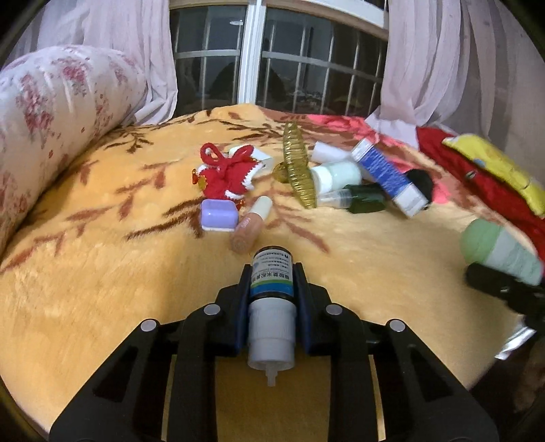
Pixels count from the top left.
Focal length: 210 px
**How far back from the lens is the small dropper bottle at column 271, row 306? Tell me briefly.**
Measured from the camera, the small dropper bottle at column 271, row 306 is 8.4 cm away.

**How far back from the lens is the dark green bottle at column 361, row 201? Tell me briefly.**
Measured from the camera, the dark green bottle at column 361, row 201 is 22.5 cm away.

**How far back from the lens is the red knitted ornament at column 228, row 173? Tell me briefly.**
Measured from the camera, the red knitted ornament at column 228, row 173 is 19.0 cm away.

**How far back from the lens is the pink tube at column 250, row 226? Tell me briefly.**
Measured from the camera, the pink tube at column 250, row 226 is 15.8 cm away.

